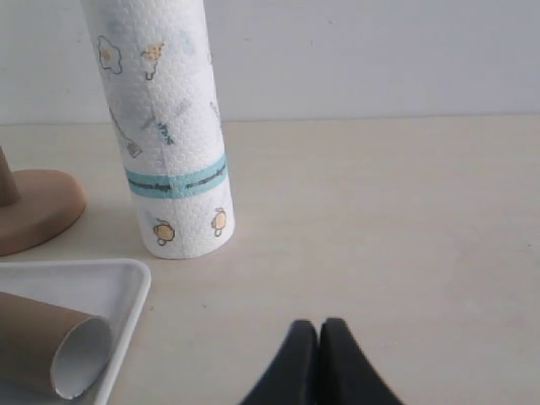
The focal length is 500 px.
Moving the brown cardboard tube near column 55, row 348 over to the roll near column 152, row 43 requires a horizontal shift in the frame to the right.
The vertical direction in the image that takes the gripper toward the roll is up.
Looking at the image, the brown cardboard tube is positioned relative to the roll in this vertical direction: down.
